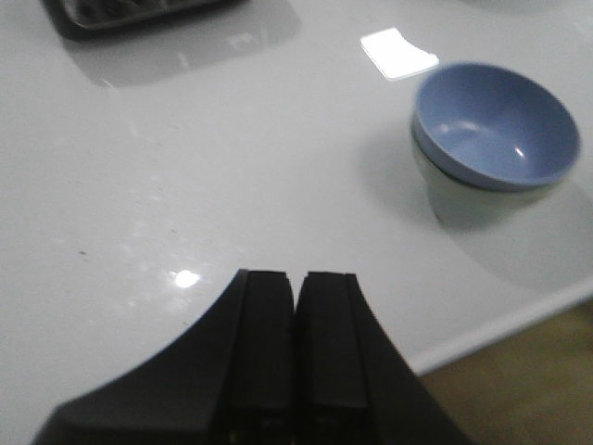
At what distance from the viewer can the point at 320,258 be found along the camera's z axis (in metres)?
0.378

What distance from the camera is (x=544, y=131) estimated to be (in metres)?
0.396

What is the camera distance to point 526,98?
410 mm

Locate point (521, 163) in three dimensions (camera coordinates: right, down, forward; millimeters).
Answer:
(200, -34, 408)

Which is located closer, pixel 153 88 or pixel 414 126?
pixel 414 126

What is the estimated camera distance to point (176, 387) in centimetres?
6.9

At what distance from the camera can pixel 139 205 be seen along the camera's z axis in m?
0.419

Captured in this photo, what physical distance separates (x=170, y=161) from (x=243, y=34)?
0.739ft

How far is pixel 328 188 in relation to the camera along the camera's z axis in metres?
0.423

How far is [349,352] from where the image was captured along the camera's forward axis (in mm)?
84

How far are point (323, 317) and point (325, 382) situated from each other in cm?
2.0

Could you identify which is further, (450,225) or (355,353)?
(450,225)

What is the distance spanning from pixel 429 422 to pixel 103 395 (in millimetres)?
48

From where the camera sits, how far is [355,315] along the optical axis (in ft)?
0.315

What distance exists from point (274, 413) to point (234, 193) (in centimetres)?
35.9

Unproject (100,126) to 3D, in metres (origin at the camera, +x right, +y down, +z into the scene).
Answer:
(-0.210, -0.080, 0.488)

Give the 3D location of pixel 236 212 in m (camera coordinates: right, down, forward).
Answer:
(-0.055, 0.010, 0.410)

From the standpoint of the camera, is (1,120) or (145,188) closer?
(145,188)

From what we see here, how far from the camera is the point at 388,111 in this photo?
48.5 cm

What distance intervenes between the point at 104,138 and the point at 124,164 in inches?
1.89

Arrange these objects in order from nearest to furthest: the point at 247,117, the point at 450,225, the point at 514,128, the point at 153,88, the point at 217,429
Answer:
1. the point at 217,429
2. the point at 450,225
3. the point at 514,128
4. the point at 247,117
5. the point at 153,88

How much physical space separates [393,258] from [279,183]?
0.419ft

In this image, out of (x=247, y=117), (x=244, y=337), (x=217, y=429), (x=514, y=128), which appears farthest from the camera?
(x=247, y=117)
